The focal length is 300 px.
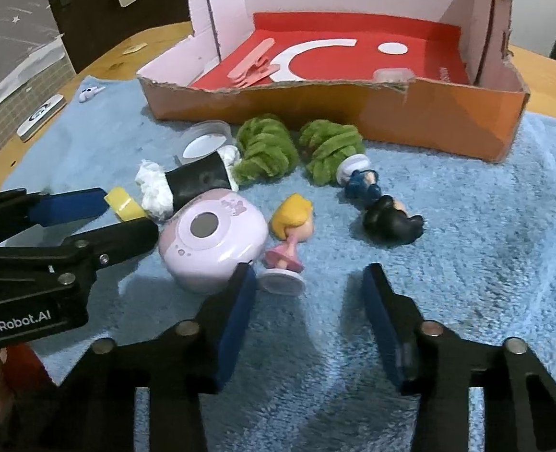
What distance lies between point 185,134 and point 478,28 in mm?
285

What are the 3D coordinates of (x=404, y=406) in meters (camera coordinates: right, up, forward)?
(0.046, -0.071, 0.091)

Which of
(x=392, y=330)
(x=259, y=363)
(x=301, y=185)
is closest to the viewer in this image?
(x=392, y=330)

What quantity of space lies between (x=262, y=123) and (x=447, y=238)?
12.1 centimetres

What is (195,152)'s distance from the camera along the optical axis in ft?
0.639

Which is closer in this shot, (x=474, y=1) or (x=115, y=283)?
(x=115, y=283)

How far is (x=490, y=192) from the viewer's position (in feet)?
0.455

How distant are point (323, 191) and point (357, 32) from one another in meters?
0.246

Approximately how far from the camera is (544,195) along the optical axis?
0.413 ft

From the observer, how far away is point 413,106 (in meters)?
0.133

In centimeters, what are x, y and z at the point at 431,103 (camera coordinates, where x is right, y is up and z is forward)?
(7.8, 6.2, 12.8)

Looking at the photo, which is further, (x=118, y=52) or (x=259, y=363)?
(x=118, y=52)

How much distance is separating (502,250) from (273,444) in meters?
0.137

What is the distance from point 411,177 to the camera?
0.509 feet

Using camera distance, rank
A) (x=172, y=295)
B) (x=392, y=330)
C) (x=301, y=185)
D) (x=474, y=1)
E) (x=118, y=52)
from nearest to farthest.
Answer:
(x=392, y=330) < (x=172, y=295) < (x=301, y=185) < (x=474, y=1) < (x=118, y=52)

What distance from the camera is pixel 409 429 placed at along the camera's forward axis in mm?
85

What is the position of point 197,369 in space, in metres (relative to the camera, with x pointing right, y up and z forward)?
(-0.021, -0.037, 0.068)

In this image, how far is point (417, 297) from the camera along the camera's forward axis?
117 millimetres

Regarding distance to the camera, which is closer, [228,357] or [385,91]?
[228,357]

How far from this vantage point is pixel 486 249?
12.1 centimetres

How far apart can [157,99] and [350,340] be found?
0.703ft

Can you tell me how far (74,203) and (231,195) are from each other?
4.35 inches

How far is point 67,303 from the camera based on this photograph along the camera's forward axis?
82 millimetres
